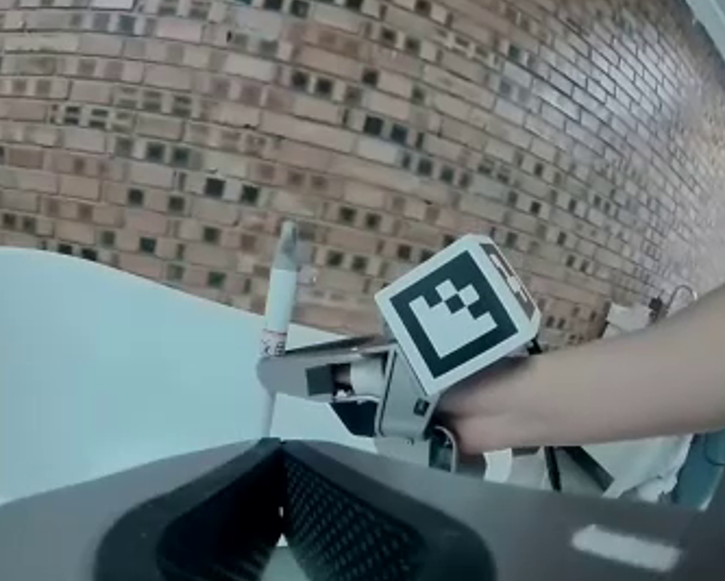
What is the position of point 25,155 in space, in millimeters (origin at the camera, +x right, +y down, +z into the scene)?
(-811, -341, 500)

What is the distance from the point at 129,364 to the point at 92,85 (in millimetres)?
692

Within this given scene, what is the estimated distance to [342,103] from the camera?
74.3cm

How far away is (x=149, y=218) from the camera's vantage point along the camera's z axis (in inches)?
26.68

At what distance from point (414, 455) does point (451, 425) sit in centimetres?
3.2

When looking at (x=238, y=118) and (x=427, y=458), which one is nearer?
(x=427, y=458)

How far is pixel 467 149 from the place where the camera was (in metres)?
0.90

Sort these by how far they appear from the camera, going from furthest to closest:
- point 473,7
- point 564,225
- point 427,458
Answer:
1. point 564,225
2. point 473,7
3. point 427,458

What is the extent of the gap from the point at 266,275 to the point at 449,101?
0.68 m

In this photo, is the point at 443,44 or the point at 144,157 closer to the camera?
the point at 144,157

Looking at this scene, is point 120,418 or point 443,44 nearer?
point 120,418

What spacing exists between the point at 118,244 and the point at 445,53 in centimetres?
99.9

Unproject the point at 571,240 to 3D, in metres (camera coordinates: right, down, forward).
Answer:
(0.762, -0.170, 1.151)

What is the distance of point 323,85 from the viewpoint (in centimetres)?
71.2

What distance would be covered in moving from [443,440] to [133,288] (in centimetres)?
76.4

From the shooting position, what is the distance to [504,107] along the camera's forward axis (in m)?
0.89

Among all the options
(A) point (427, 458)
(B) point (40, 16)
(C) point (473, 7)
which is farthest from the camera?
(C) point (473, 7)

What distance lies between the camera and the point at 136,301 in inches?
26.30

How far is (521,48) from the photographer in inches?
33.22

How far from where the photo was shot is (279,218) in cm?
79.3

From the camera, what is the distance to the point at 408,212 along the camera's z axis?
2.964 ft

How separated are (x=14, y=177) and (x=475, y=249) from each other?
101.0 centimetres

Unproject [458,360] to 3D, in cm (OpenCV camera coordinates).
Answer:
(5.1, 3.6, 17.5)
